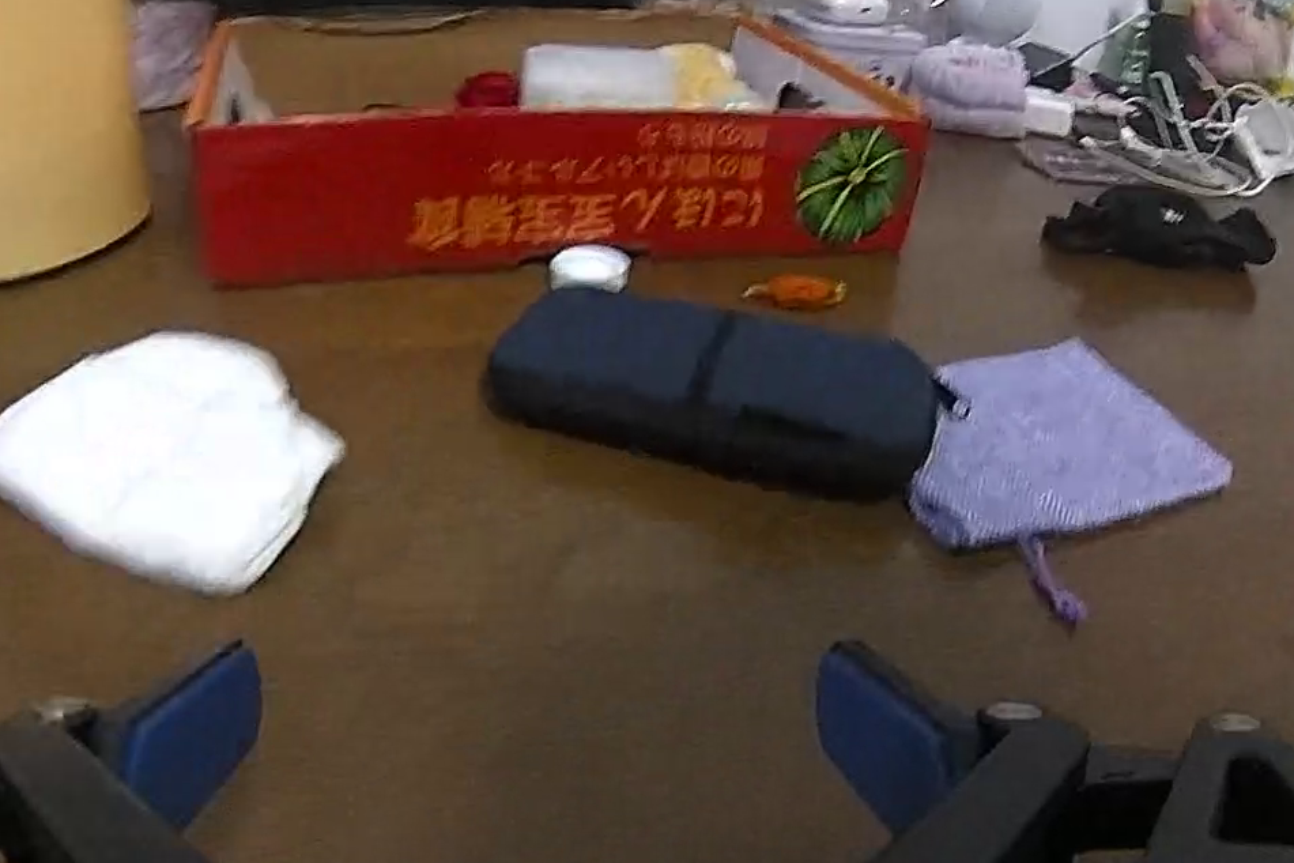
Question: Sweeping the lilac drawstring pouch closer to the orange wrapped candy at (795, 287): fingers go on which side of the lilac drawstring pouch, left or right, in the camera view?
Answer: right

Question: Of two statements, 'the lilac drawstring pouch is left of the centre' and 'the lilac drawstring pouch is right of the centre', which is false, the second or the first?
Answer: the first

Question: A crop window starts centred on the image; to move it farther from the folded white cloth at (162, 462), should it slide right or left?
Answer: right

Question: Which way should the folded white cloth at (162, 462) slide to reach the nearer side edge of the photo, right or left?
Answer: left

